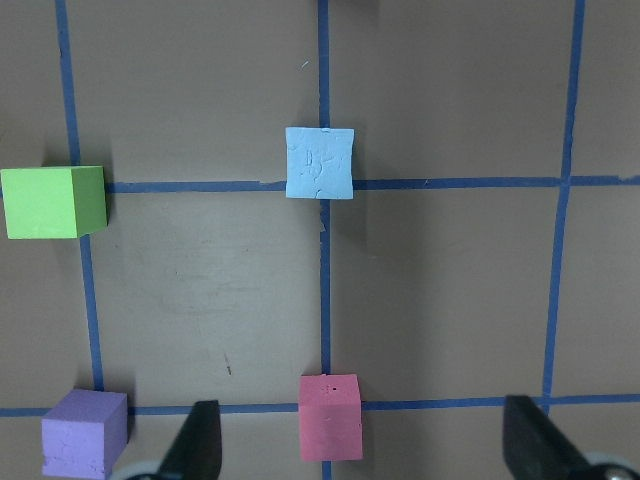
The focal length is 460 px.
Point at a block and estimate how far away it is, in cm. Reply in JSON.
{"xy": [52, 202], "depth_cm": 39.0}
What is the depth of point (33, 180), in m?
0.386
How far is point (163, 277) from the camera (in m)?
0.470
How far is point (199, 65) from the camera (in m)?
0.435
